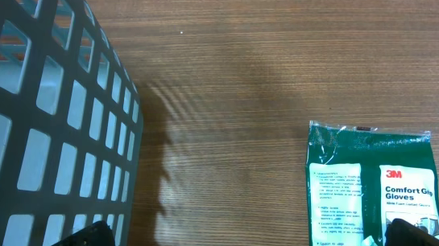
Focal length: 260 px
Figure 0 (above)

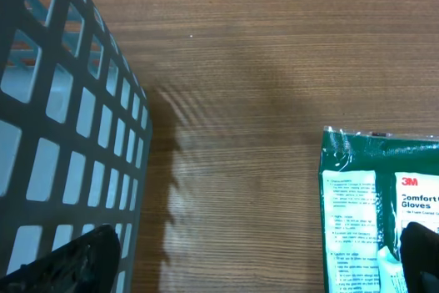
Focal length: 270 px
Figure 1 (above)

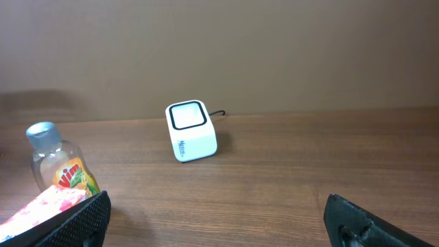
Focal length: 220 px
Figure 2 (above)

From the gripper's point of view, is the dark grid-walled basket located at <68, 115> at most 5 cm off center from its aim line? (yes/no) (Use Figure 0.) no
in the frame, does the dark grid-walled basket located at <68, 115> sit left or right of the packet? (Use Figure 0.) left
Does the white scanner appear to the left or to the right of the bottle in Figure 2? right
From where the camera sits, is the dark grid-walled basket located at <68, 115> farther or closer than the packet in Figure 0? closer
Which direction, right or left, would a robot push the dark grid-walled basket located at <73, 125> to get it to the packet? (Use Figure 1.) right
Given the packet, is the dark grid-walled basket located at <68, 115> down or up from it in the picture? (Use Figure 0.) up
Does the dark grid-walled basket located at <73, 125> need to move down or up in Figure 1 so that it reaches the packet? down
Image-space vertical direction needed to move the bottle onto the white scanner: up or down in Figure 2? up
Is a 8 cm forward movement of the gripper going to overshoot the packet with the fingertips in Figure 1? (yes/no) no
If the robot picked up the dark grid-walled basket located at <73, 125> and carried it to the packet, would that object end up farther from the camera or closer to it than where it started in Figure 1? farther
